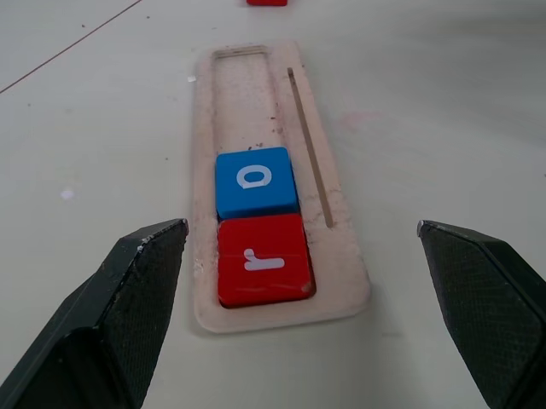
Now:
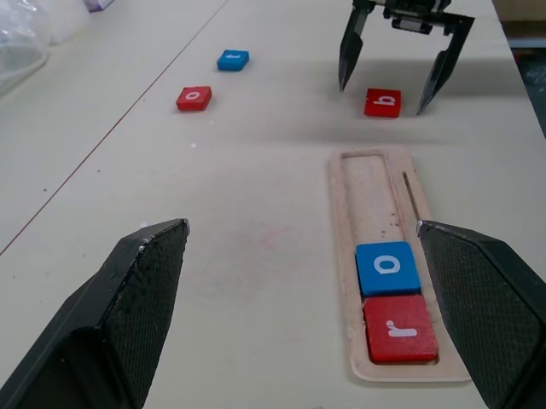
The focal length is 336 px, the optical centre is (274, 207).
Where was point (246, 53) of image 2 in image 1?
out of view
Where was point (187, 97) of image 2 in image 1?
out of view
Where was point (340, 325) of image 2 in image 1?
hidden
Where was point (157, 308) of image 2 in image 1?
on the gripper
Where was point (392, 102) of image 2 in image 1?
out of view
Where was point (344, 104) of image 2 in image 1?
out of view
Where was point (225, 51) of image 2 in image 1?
out of view
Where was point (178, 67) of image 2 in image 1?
out of view
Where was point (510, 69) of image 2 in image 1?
out of view
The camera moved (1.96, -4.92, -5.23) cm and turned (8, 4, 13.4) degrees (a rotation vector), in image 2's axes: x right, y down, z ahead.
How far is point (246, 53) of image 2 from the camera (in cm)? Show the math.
In image 1: out of view, so can't triangulate
Estimated depth ~ 37.1 cm
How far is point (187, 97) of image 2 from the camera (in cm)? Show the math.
In image 1: out of view, so can't triangulate
Estimated depth ~ 32.0 cm
